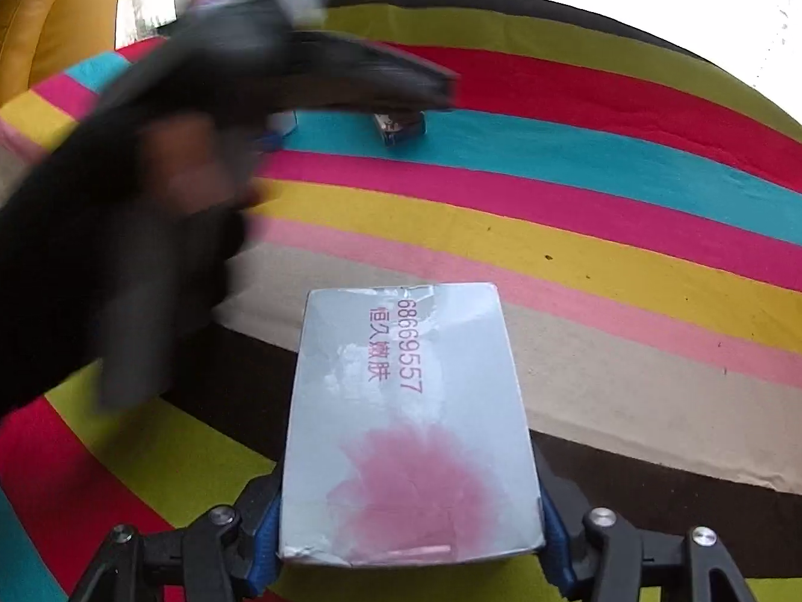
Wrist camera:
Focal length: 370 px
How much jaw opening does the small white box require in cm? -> 6.5 centimetres
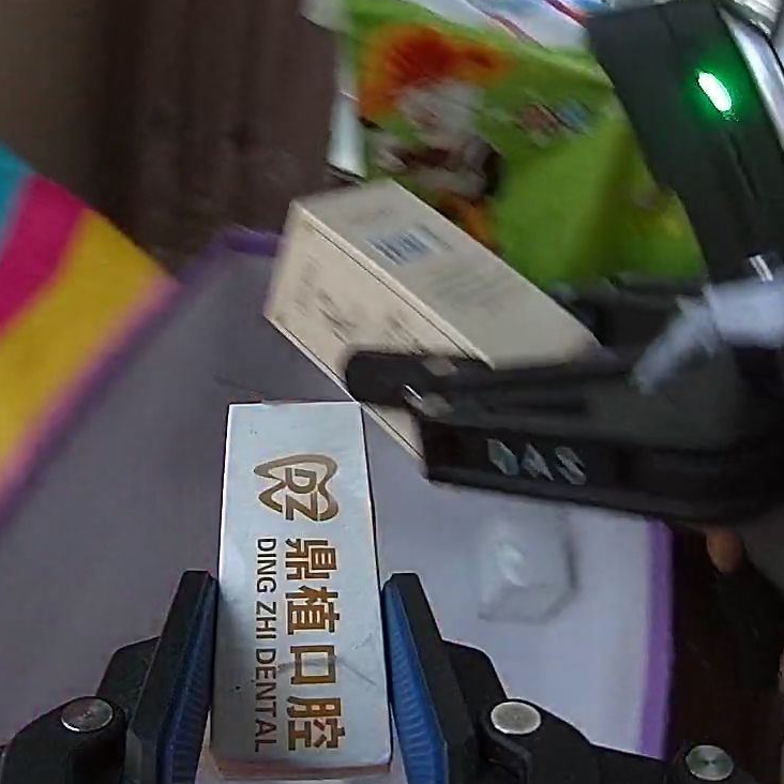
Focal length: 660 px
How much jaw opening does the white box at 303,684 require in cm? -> 2.8 centimetres
